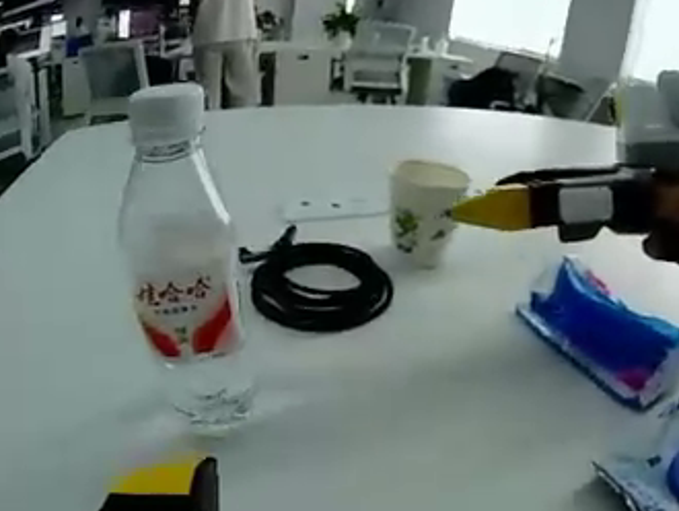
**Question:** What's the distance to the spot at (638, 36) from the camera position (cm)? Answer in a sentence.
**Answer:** Its depth is about 202cm.

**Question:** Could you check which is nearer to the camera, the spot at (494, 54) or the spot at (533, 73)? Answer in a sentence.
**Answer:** That's the spot at (533, 73).

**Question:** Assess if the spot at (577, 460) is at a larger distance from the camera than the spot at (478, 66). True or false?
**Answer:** False.

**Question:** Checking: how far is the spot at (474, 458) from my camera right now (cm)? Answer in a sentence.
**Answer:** I'd estimate 21cm.

